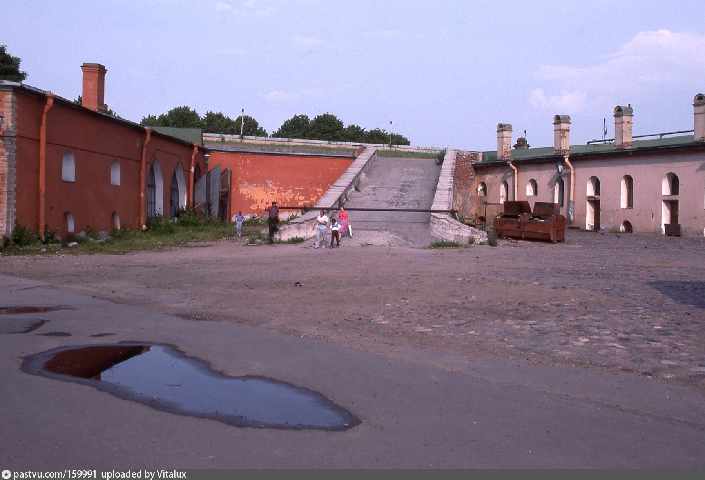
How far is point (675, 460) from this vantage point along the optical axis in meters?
4.04

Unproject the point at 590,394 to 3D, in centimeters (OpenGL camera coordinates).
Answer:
(208, -135, -545)

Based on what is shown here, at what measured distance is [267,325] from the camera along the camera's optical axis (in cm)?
830

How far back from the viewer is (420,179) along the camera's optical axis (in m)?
30.5

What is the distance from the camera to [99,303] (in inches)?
379

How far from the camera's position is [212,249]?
19.6 m

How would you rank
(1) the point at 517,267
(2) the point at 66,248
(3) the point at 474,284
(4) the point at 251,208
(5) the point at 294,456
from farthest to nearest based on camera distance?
(4) the point at 251,208 → (2) the point at 66,248 → (1) the point at 517,267 → (3) the point at 474,284 → (5) the point at 294,456

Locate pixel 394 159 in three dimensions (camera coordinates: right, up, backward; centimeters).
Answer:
(235, 448, -3478)

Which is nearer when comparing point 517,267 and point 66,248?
point 517,267

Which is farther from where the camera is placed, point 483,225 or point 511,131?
point 511,131

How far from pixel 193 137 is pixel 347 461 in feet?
106

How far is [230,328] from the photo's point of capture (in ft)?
26.4

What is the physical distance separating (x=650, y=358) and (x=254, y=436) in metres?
4.50

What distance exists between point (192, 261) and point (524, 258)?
8.90 meters

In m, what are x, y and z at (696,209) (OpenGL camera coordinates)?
(14.21, 1.26, -25.86)

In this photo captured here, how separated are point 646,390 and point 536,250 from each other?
1505 cm

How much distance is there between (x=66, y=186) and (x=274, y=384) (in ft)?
53.9

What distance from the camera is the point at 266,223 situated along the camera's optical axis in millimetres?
31703

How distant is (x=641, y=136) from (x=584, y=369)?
2792cm

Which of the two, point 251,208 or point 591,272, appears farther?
point 251,208

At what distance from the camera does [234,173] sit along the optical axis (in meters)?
33.2

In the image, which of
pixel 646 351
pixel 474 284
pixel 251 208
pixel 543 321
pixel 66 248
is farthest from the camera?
pixel 251 208

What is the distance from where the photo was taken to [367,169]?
31.7 m
